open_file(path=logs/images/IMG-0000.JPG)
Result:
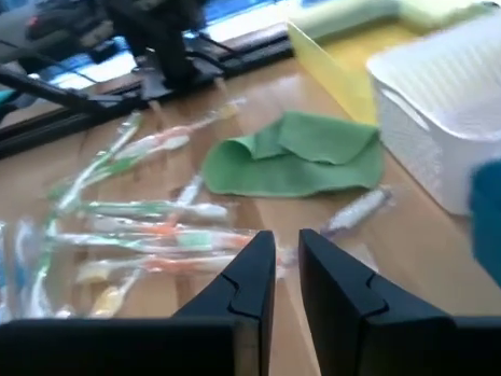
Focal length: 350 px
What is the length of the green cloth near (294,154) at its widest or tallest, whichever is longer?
17.5 cm
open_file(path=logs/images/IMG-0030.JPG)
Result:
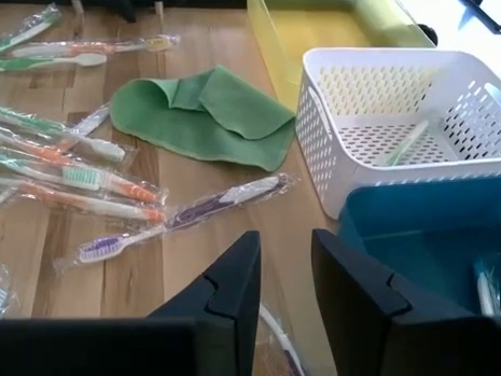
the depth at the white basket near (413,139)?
36.7 cm
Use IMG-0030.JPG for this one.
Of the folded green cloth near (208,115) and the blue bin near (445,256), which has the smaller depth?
The blue bin
